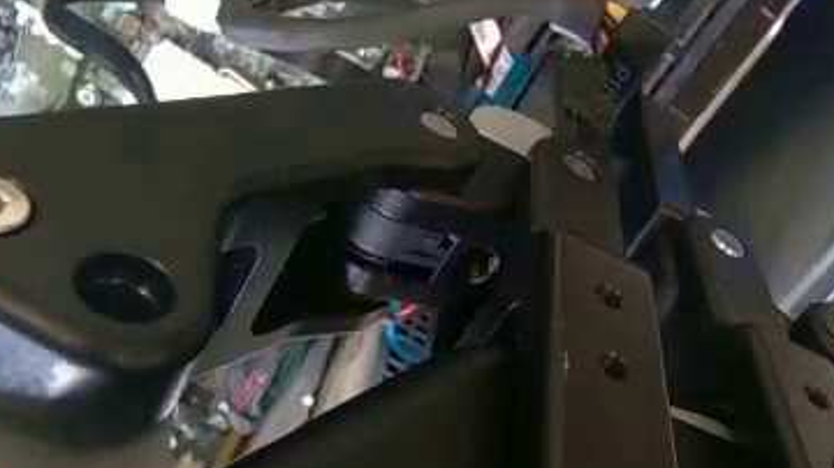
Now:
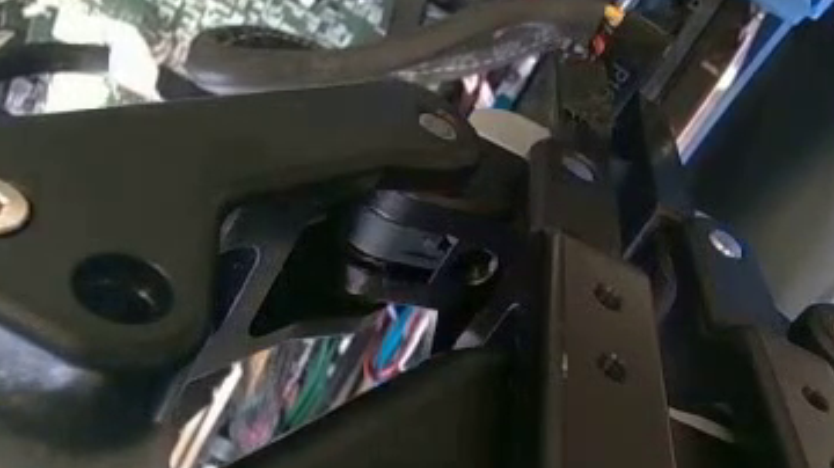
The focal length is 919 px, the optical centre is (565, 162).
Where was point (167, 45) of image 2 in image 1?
out of view
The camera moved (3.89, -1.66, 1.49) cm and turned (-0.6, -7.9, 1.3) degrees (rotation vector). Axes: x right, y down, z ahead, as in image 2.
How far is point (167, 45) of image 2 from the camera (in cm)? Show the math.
Same point in image 1: out of view, so can't triangulate
Depth ≈ 31.0 cm
